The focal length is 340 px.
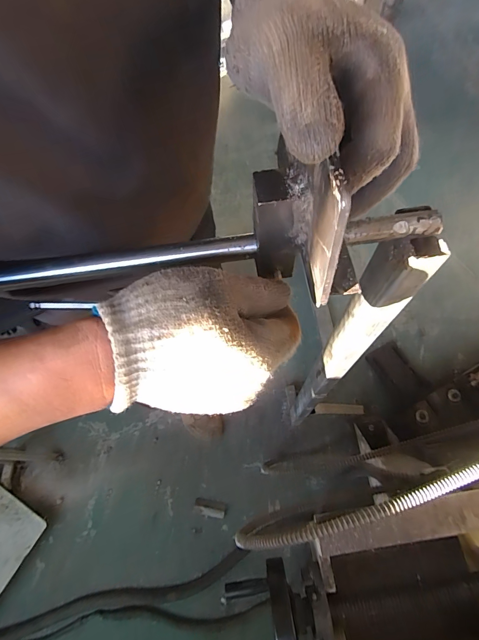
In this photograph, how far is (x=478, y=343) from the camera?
50.28 inches

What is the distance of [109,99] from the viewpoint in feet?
0.651

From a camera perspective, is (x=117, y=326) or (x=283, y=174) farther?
(x=283, y=174)

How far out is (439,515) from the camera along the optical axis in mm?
551

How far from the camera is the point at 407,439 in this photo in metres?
1.056

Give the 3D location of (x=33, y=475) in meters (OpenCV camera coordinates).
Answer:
(-0.706, 0.530, 1.171)

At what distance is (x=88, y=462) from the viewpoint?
118.4cm

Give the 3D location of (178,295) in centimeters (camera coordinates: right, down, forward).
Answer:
(-3.5, -1.4, 19.8)

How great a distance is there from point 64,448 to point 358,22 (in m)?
1.379

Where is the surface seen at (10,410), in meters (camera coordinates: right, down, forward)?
(-0.118, 0.046, 0.177)

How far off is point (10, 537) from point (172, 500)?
1.631ft

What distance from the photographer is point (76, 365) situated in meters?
0.182

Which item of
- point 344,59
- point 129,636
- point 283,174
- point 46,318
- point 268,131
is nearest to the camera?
point 344,59

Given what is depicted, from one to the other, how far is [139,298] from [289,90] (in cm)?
13.2

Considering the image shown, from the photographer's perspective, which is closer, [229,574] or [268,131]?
[229,574]

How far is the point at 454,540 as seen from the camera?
64.8cm

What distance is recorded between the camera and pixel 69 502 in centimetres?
114.8

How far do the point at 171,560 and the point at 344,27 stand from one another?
1.279 m

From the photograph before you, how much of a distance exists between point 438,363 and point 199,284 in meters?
1.298

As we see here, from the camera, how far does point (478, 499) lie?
0.555 meters

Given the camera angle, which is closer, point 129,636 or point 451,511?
point 451,511

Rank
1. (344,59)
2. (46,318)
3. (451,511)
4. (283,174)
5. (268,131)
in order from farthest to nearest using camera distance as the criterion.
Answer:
1. (268,131)
2. (451,511)
3. (46,318)
4. (283,174)
5. (344,59)

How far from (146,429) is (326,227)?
1168 mm
